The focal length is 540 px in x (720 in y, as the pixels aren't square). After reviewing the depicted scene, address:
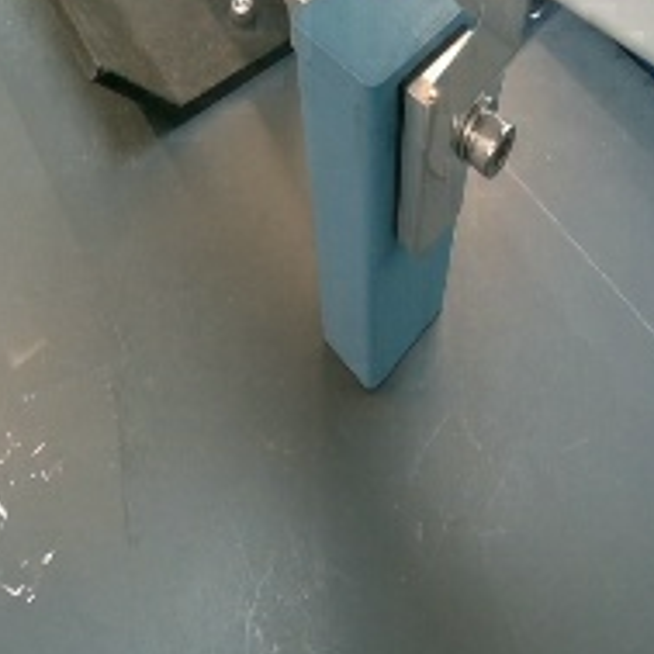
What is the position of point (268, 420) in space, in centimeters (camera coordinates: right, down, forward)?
(-2.0, 2.4, 18.8)

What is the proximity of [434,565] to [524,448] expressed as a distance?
0.143 feet

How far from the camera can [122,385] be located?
0.194 m

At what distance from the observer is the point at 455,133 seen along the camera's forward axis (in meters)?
0.117

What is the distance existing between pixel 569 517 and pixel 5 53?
0.284m

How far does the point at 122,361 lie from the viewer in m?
0.198

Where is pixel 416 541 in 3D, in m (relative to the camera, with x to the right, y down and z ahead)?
(0.029, 0.051, 0.172)

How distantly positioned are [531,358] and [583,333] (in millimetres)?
22

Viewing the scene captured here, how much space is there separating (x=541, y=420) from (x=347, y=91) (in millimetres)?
117

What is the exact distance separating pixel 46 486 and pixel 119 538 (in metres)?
0.029

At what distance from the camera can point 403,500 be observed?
177 mm

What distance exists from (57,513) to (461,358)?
0.460 ft

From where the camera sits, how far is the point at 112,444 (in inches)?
7.34

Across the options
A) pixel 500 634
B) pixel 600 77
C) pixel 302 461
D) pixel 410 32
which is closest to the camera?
pixel 410 32

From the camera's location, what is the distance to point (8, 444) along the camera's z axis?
0.188 metres

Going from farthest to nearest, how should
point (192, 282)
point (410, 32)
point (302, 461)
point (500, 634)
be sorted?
point (192, 282) > point (302, 461) > point (500, 634) > point (410, 32)

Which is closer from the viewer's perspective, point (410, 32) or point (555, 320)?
point (410, 32)

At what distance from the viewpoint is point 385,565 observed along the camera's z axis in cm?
17.0

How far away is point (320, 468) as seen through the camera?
18.1cm

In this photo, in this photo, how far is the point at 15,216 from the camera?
0.222 metres

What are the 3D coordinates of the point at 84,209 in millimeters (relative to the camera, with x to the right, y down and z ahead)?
(-98, -36, 222)

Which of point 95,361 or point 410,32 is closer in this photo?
point 410,32

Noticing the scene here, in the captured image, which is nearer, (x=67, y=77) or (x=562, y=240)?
(x=562, y=240)
